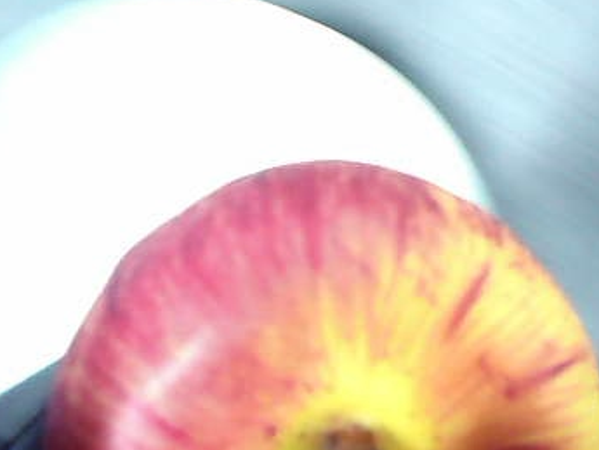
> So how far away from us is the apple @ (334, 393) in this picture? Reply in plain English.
The distance from the camera to the apple @ (334, 393) is 3.7in.
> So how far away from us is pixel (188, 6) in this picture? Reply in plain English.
The distance from the camera to pixel (188, 6) is 10.3in.
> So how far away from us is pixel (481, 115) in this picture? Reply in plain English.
The distance from the camera to pixel (481, 115) is 10.7in.
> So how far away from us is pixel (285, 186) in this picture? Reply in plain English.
The distance from the camera to pixel (285, 186) is 4.1in.
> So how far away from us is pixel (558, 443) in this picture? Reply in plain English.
The distance from the camera to pixel (558, 443) is 3.9in.
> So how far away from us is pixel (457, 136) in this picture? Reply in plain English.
The distance from the camera to pixel (457, 136) is 10.7in.
